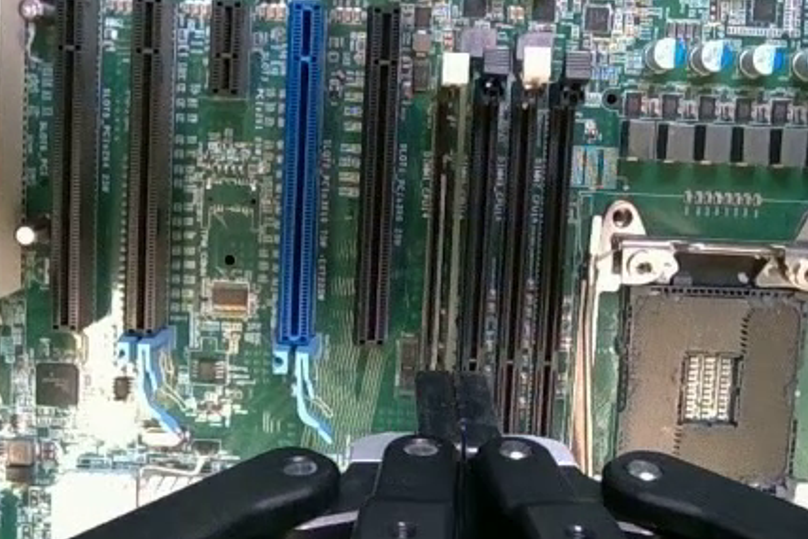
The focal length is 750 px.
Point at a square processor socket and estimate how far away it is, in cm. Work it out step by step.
Location: (723, 362)
Endpoints: (623, 373), (796, 390)
Apparent size = sqrt((796 - 623)^2 + (390 - 373)^2) = 174 px
Actual size ≈ 5.0 cm
Depth = focal length * actual size / apparent size = 750 * 5.0 / 174 = 21.6 cm
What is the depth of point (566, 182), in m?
0.200
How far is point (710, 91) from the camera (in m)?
0.202
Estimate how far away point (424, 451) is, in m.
0.113
